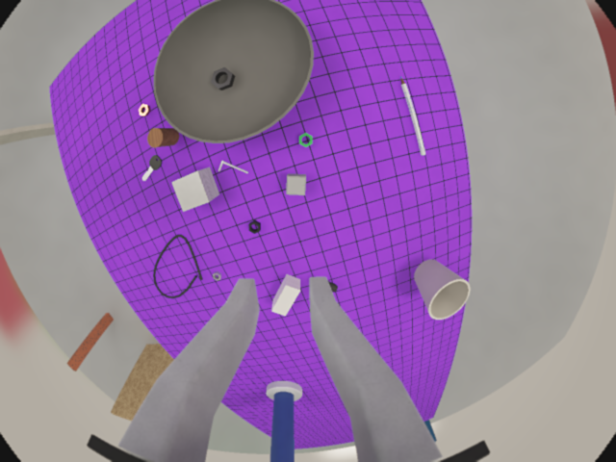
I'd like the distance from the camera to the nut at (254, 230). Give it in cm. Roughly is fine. 31
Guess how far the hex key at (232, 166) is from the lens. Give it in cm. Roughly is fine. 28
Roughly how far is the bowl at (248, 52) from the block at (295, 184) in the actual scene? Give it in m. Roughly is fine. 0.19
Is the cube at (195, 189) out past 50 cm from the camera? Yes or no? no
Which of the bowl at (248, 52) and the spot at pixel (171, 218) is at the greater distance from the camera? spot at pixel (171, 218)
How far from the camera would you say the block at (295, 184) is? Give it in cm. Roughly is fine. 27
